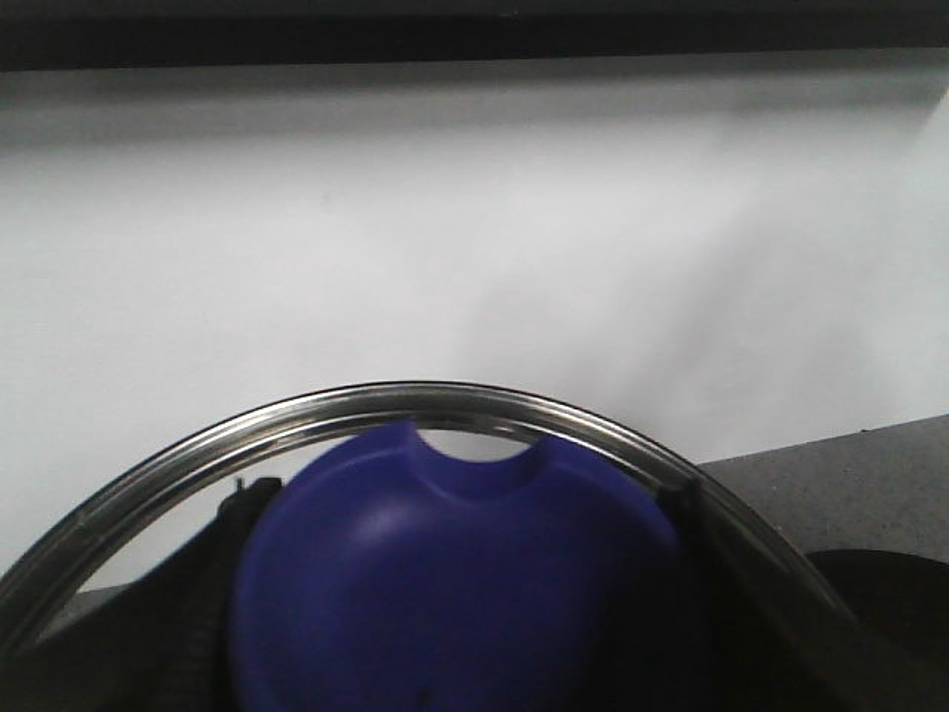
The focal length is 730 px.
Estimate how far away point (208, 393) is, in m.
0.378
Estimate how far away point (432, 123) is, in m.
0.341
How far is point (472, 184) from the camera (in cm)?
36.4
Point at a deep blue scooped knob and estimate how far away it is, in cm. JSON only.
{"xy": [412, 579], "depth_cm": 9.6}
